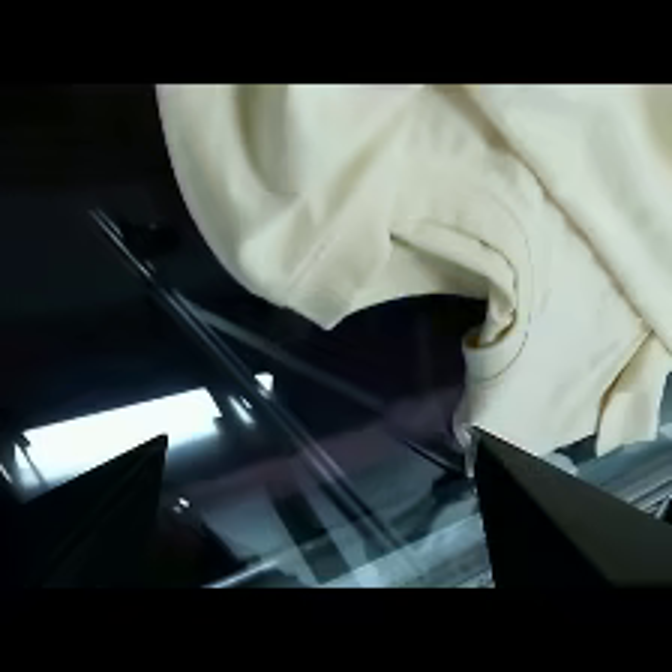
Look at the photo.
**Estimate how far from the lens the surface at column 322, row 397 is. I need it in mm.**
The camera is 366 mm from the surface at column 322, row 397.

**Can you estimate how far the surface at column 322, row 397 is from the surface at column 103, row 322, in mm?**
It comes to 130 mm.

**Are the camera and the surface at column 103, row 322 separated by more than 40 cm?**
Nope.

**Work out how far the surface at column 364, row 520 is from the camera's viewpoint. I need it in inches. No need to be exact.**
It's roughly 18 in from the lens.

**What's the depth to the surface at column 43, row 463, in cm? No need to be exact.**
The camera is 29 cm from the surface at column 43, row 463.

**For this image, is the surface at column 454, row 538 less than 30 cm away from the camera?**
Nope.

